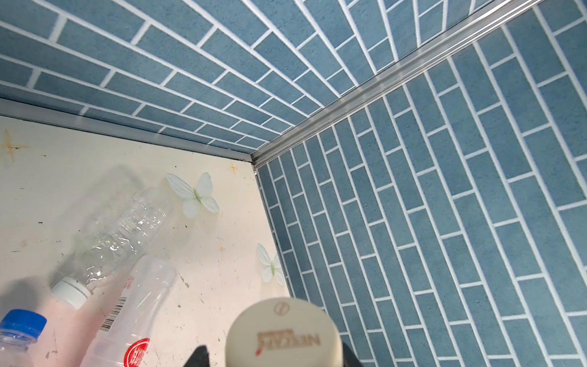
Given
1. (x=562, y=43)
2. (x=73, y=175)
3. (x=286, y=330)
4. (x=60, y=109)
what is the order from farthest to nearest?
(x=562, y=43)
(x=60, y=109)
(x=73, y=175)
(x=286, y=330)

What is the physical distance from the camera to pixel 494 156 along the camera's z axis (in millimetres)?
497

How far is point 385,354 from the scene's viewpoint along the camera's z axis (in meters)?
0.560

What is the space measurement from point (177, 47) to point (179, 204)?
22.5 cm

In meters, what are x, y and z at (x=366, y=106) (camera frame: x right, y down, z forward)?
(0.162, -0.158, 0.611)

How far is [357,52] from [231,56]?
0.230 metres

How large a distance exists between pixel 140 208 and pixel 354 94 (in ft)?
1.601

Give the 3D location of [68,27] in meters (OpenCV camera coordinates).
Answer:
(-0.228, -0.146, 0.248)

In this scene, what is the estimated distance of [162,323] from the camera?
0.321 meters

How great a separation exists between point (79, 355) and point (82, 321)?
32 mm

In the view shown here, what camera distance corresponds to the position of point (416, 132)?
1.833ft

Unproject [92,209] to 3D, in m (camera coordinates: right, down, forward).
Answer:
(-0.263, 0.032, 0.303)

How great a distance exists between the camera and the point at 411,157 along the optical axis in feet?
1.835

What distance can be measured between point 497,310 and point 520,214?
16.7 centimetres

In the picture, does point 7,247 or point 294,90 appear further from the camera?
point 294,90

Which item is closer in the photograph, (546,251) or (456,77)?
(546,251)

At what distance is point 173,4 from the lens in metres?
0.272

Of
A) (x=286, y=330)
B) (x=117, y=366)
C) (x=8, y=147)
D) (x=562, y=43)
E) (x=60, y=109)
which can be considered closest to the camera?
(x=286, y=330)

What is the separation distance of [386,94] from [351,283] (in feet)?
1.345

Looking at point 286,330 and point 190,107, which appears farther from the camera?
point 190,107

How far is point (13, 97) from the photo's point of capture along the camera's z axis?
0.288 meters

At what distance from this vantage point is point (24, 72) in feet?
0.882

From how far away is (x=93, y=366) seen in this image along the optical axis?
0.214 meters
